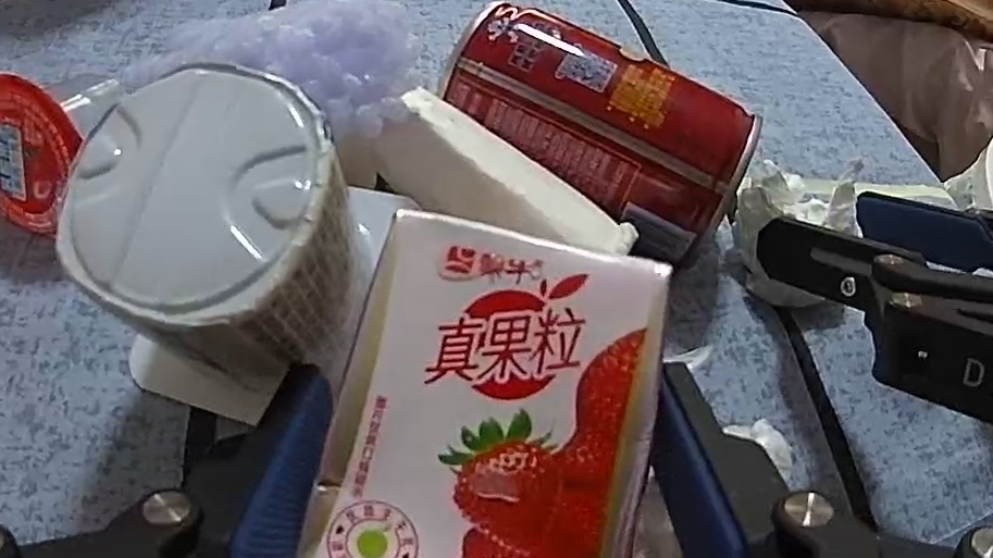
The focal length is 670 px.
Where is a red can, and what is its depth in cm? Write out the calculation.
Location: (603, 119)
Edge pixels: (458, 46), (731, 201)
Span in pixels = sqrt((731 - 458)^2 + (201 - 46)^2) = 314 px
Real span ≈ 8.4 cm
Distance = focal length * real span / span in pixels = 670 * 8.4 / 314 = 17.9 cm
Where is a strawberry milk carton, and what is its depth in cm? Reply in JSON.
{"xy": [494, 434], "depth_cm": 10.1}
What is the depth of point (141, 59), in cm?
22.2
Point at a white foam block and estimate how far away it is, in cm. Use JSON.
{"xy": [494, 177], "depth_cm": 15.1}
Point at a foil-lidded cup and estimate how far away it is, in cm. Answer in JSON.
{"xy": [199, 205], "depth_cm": 9.3}
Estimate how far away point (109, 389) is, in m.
0.13
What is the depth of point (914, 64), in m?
0.62
